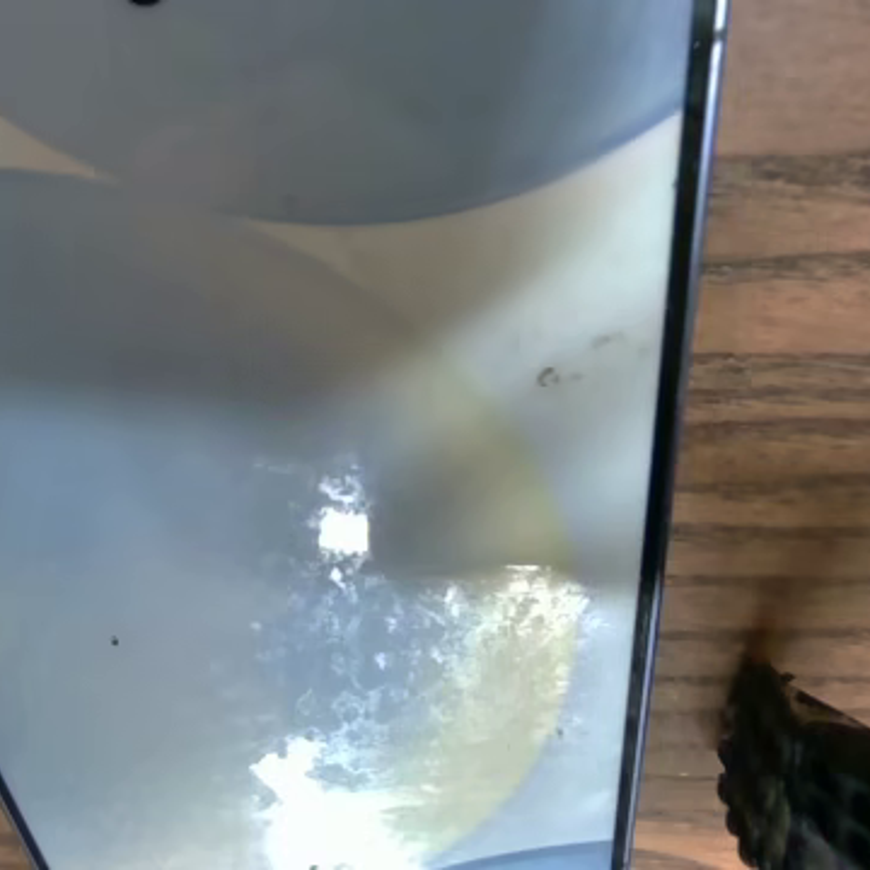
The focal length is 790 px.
by how far is the phone above or below the gripper axis in the wrist cam image
Round it.
up by 0.06 m
Should the end effector go left or right so it's aligned with the phone?
left
Quick one: depth of the phone? Round it.
0.06 m
